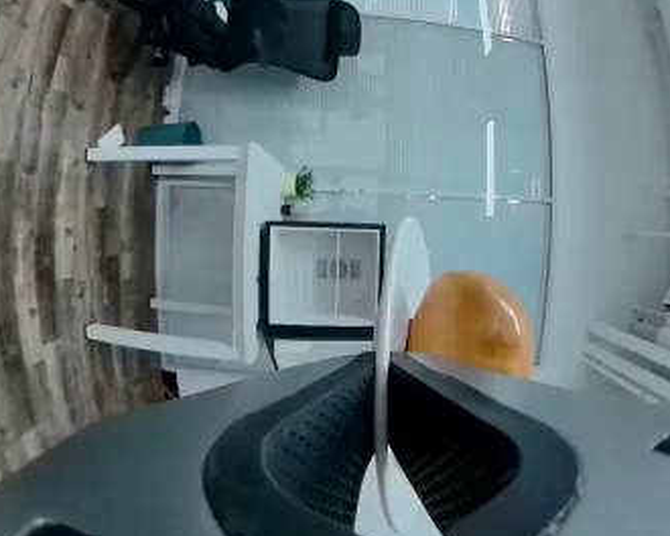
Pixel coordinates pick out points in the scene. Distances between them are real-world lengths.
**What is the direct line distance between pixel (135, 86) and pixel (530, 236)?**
2.32 metres.

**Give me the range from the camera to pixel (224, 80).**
1.51 metres.

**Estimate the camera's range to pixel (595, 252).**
1.59 metres.

